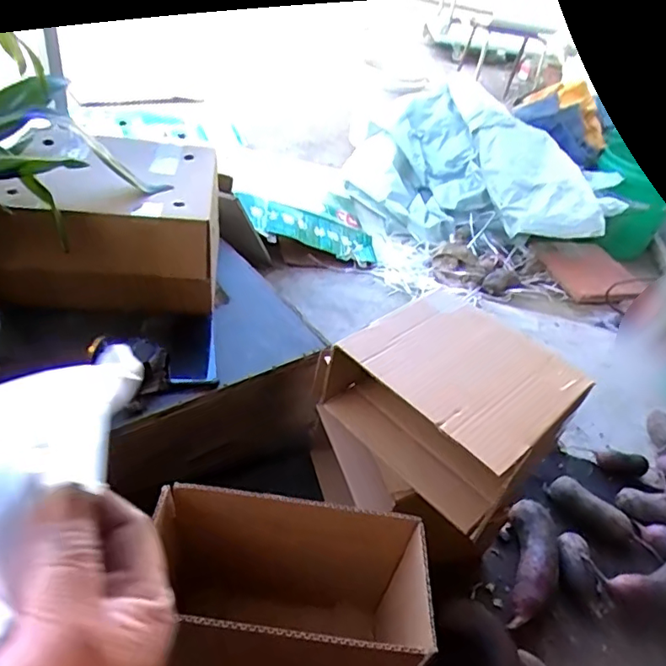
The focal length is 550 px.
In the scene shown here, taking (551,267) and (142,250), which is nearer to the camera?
(142,250)

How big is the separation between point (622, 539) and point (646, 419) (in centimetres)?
38.3

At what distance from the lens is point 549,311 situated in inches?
63.88

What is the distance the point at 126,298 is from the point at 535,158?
1.310 metres

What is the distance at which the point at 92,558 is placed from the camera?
0.696 feet

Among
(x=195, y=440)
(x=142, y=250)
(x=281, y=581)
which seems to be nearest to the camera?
(x=281, y=581)

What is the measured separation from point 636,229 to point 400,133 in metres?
0.873

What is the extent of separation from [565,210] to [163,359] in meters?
1.186

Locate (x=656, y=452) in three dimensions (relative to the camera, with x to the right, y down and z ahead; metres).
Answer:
(0.665, 0.245, 1.132)

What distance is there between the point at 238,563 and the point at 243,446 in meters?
0.374

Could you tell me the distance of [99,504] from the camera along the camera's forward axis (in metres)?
0.232

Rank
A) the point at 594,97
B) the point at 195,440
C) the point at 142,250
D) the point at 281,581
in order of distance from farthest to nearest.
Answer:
the point at 594,97
the point at 142,250
the point at 195,440
the point at 281,581

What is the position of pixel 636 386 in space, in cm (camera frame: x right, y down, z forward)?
(74.3, 13.1, 135.1)

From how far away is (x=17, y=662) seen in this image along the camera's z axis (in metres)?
0.180

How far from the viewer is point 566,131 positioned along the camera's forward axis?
1.773 m

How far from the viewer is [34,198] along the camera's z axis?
0.959 meters

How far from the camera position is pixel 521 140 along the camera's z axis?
1700 millimetres

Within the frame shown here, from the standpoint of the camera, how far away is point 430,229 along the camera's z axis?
1.775 metres

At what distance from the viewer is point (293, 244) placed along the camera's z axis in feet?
5.592

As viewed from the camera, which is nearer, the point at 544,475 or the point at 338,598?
the point at 338,598

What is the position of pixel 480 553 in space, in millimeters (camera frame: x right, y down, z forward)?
(245, 365, 913)

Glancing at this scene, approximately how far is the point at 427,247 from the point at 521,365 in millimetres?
1042

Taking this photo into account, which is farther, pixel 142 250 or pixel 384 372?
pixel 142 250
